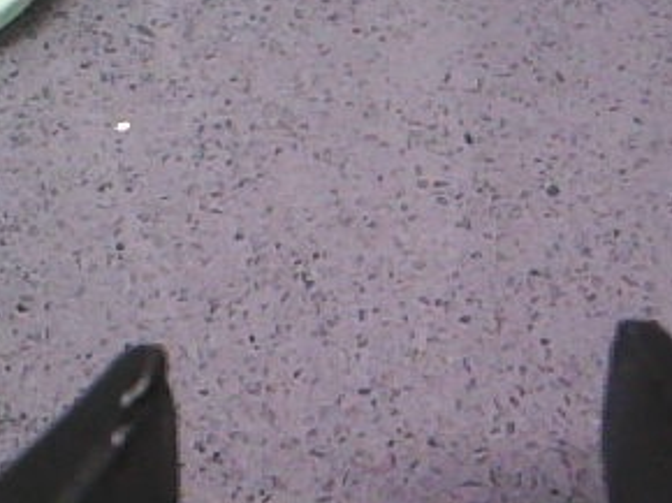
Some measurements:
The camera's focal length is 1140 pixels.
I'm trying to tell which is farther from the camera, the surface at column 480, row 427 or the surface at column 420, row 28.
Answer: It's the surface at column 420, row 28.
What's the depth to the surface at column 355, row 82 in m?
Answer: Estimated at 0.317 m.
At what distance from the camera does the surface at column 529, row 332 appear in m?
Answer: It's roughly 0.282 m from the lens.
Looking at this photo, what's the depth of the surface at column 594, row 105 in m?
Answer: 0.310 m.
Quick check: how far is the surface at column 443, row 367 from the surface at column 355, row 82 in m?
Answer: Close to 0.086 m.
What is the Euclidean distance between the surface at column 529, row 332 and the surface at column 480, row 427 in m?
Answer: They're about 0.027 m apart.
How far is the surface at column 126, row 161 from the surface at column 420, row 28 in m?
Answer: 0.091 m or so.
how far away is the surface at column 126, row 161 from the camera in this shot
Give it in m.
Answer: The camera is 0.309 m from the surface at column 126, row 161.
